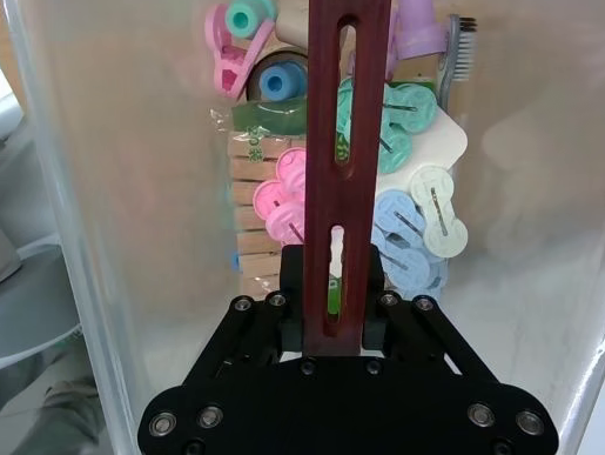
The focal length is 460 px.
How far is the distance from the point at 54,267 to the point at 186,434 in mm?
450

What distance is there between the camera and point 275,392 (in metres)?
0.119

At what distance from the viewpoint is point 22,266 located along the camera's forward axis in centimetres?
53.6

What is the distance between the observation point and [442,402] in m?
0.115

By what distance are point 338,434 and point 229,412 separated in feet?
0.088

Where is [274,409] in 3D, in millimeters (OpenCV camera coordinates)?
(-7, 44, 114)

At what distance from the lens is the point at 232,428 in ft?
0.358

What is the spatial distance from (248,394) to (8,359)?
450mm

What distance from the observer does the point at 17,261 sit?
1.709 feet

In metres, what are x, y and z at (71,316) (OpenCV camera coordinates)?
(-0.255, 0.098, 0.505)

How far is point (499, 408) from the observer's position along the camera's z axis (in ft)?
0.373

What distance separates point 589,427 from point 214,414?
479 millimetres

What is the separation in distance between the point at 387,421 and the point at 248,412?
0.109 feet

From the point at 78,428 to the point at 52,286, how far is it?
0.809 m

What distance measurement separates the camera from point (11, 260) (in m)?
0.510

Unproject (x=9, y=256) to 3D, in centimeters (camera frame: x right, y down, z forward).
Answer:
(-32.9, 3.3, 51.1)

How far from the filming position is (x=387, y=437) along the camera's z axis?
0.107 m

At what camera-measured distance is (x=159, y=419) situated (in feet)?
0.369
